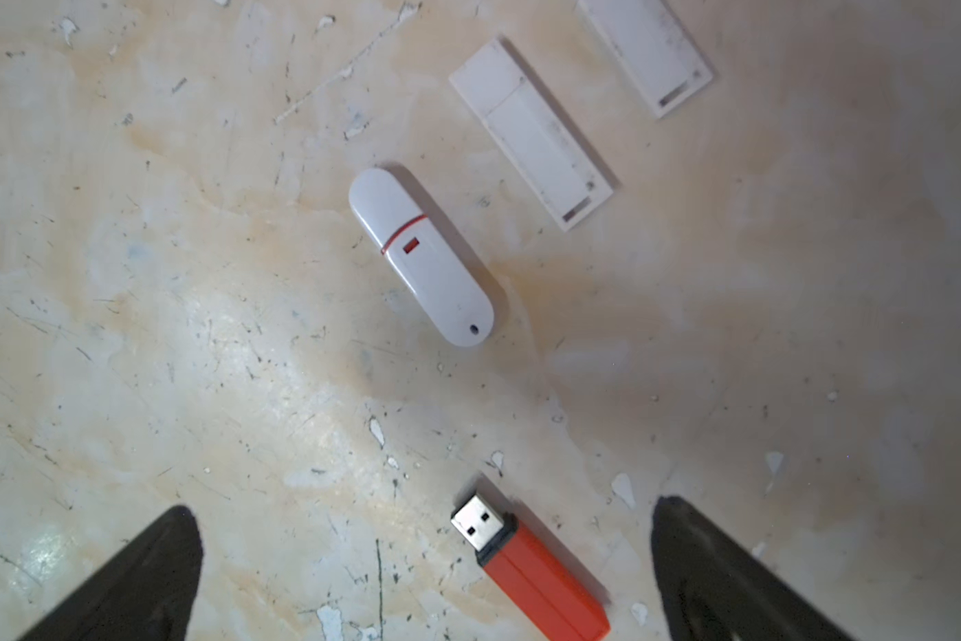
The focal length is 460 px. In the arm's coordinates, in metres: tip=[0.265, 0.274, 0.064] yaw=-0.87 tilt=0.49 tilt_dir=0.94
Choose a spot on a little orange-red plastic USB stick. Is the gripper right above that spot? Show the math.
Little orange-red plastic USB stick: at (547, 589)
Going straight down, the gripper lands at: (446, 435)
Error right in the image ≈ 0.031 m
Error up in the image ≈ -0.039 m
Image right, in the arm's axes = (cos(yaw), sin(yaw)) = (cos(-0.87), sin(-0.87)) = (0.645, -0.764)
Image up, in the arm's axes = (-sin(yaw), cos(yaw)) = (0.764, 0.645)
Move = error right × image right + error up × image up = 0.031 × (0.645, -0.764) + (-0.039) × (0.764, 0.645) = (-0.010, -0.049) m
Target = tip + move = (0.265, 0.274) + (-0.010, -0.049) = (0.255, 0.225) m
Distance to move = √((-0.010)² + (-0.049)²) = 0.050 m
Lined up (within 0.02 m)? 0.050 ≥ 0.02, so no
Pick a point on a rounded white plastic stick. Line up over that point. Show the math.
Rounded white plastic stick: at (423, 255)
Going straight down, the gripper lands at: (446, 435)
Error right in the image ≈ -0.007 m
Error up in the image ≈ 0.053 m
Image right, in the arm's axes = (cos(yaw), sin(yaw)) = (cos(-0.87), sin(-0.87)) = (0.645, -0.764)
Image up, in the arm's axes = (-sin(yaw), cos(yaw)) = (0.764, 0.645)
Move = error right × image right + error up × image up = -0.007 × (0.645, -0.764) + 0.053 × (0.764, 0.645) = (0.036, 0.040) m
Target = tip + move = (0.265, 0.274) + (0.036, 0.040) = (0.301, 0.314) m
Distance to move = √(0.036² + 0.040²) = 0.054 m
Lined up already (within 0.02 m)? 0.054 ≥ 0.02, so no
